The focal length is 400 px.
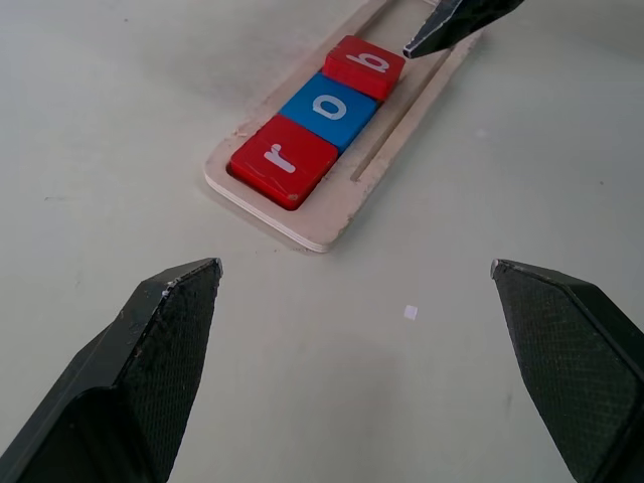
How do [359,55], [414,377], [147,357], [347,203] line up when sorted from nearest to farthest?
[147,357], [414,377], [347,203], [359,55]

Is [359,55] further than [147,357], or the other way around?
[359,55]

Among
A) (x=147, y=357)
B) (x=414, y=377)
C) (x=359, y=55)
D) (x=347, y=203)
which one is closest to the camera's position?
(x=147, y=357)

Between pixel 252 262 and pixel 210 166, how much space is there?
1.60 inches

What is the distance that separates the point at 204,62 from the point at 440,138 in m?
0.114

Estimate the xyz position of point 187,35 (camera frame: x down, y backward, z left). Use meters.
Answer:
(-0.100, -0.189, 0.064)

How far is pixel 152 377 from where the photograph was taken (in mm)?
64

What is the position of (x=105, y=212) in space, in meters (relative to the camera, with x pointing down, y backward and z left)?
(-0.011, -0.143, 0.079)

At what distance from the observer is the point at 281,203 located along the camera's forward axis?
0.145 meters

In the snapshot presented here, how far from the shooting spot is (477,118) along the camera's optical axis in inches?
7.38

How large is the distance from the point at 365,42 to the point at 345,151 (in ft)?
0.193

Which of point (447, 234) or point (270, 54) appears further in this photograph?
point (270, 54)

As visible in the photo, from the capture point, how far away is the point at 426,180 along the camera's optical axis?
0.549 feet

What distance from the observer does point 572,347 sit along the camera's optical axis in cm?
7.1

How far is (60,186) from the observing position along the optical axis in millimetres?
146

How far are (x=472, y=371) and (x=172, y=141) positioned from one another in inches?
5.62

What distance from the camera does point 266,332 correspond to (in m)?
0.131

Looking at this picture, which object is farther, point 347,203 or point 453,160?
point 453,160

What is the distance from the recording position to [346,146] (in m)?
0.160

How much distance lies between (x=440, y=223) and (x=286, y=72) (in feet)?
0.331

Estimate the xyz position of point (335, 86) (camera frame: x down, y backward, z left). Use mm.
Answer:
(-69, -173, -6)

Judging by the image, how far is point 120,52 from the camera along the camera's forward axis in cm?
17.9
